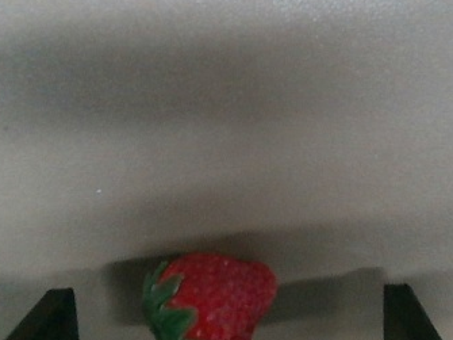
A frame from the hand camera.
* **strawberry position in the image:** (x=208, y=310)
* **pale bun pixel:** no pale bun visible
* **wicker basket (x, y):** can't see any wicker basket
